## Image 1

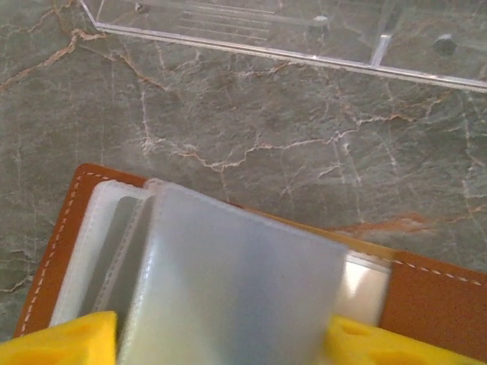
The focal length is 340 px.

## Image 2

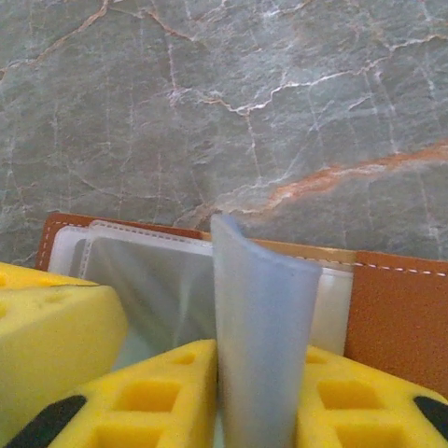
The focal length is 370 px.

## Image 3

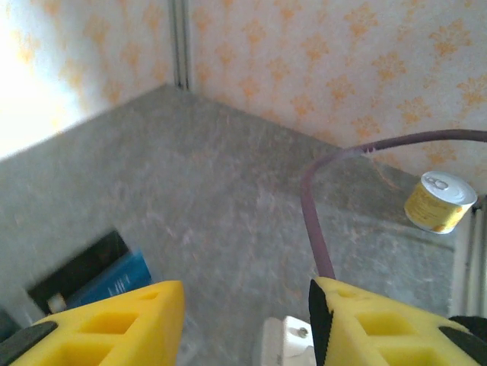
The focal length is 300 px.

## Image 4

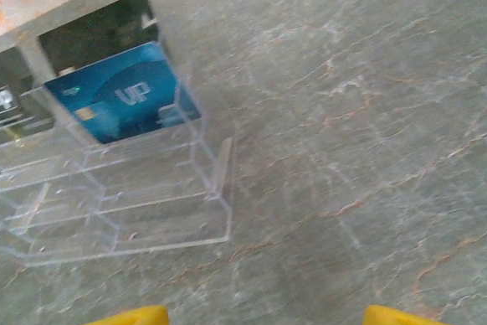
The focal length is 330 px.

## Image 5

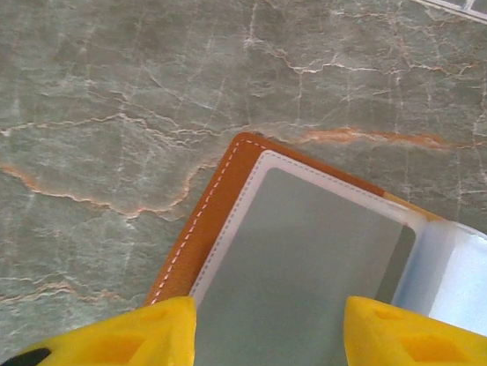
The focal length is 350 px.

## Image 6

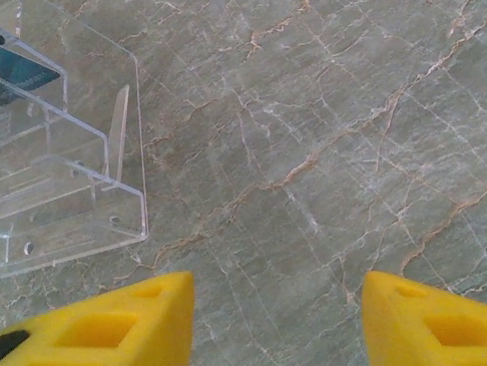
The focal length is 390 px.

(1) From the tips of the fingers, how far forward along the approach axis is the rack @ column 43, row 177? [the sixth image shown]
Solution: 11.4cm
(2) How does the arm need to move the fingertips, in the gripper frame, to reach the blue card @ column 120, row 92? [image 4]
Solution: 9.1cm to the left, 4.3cm up, 14.2cm forward
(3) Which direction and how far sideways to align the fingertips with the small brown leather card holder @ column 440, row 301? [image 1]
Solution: 6.0cm to the right
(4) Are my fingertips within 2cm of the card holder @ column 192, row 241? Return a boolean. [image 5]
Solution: False
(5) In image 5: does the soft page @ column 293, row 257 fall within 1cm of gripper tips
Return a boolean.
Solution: False
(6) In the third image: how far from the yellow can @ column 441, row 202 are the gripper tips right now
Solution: 43.6cm
